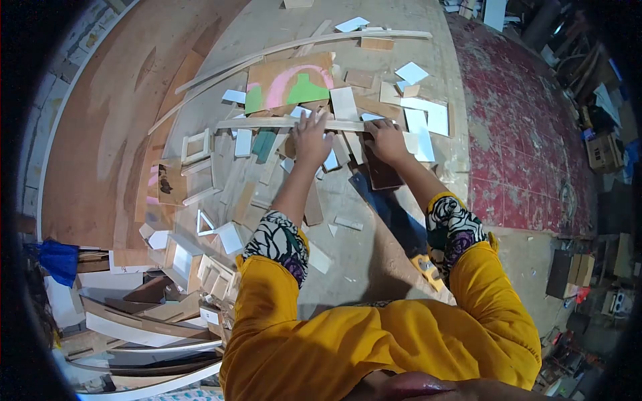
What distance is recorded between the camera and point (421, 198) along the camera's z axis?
1.290 feet

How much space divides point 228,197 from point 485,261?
25.81 inches

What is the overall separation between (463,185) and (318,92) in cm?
53.4

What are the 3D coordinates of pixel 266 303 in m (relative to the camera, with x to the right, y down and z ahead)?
(-0.090, 0.132, 0.250)

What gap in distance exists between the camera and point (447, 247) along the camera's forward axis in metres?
0.300

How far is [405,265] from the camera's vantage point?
531 mm

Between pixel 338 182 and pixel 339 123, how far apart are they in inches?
6.40

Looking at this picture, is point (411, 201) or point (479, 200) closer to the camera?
point (411, 201)

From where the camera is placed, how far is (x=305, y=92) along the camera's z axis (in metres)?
0.578

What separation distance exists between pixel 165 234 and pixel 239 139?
0.442 m

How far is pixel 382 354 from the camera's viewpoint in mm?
198

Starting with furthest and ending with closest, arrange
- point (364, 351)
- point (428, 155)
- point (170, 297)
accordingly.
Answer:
point (170, 297), point (428, 155), point (364, 351)

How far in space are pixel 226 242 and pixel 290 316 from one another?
38.2 cm

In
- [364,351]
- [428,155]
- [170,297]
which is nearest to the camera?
[364,351]

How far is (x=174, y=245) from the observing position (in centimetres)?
55.4

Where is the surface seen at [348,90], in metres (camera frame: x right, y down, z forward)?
(0.048, -0.355, 0.549)

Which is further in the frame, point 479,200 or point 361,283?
point 479,200

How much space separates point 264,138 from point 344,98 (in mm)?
262

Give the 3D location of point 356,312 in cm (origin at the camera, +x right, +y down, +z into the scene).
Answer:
(4.4, 18.8, 33.3)

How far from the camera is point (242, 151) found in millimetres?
557

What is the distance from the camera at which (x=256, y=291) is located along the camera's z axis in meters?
0.267

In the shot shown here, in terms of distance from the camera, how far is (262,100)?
0.575m

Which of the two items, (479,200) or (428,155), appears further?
(479,200)
